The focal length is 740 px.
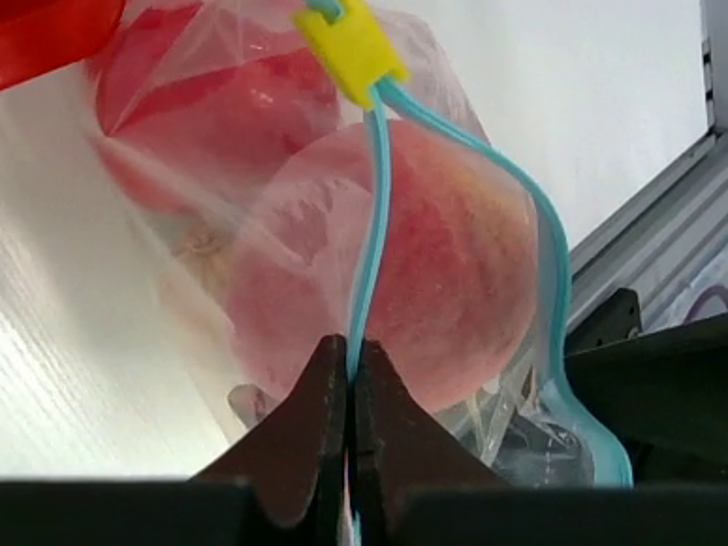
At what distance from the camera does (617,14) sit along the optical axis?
441 millimetres

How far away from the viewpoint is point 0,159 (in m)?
0.236

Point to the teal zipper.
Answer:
[375,209]

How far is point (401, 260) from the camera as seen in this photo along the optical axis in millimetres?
163

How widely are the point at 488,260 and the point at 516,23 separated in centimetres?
25.5

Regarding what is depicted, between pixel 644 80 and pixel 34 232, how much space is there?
1.273 ft

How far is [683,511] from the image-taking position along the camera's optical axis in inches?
1.30

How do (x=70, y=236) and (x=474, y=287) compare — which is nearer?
(x=474, y=287)

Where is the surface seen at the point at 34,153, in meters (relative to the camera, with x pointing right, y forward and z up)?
(-0.110, 0.243, 0.040)

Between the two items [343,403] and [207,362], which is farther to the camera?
[207,362]

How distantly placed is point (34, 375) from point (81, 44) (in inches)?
5.29

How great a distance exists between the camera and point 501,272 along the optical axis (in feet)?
0.562

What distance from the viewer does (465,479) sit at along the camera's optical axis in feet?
0.260

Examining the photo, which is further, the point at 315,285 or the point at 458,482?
the point at 315,285

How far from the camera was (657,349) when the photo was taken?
0.149 meters

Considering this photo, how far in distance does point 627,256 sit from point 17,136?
1.307 ft

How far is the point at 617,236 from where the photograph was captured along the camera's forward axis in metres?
0.496

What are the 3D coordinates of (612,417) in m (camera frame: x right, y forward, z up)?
(0.055, 0.163, -0.032)
